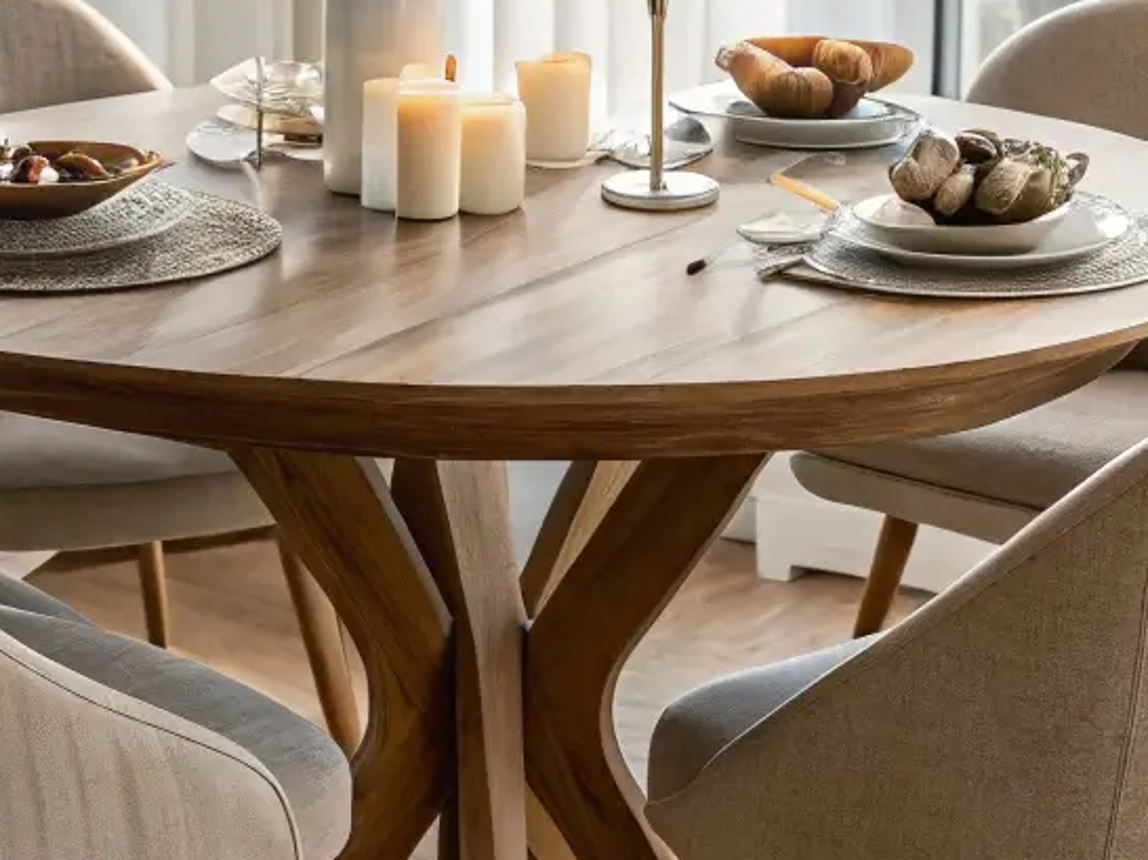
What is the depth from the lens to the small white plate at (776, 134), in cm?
300.2
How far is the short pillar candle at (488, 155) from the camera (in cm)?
275.2
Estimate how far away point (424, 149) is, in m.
2.72
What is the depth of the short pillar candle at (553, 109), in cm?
297.3
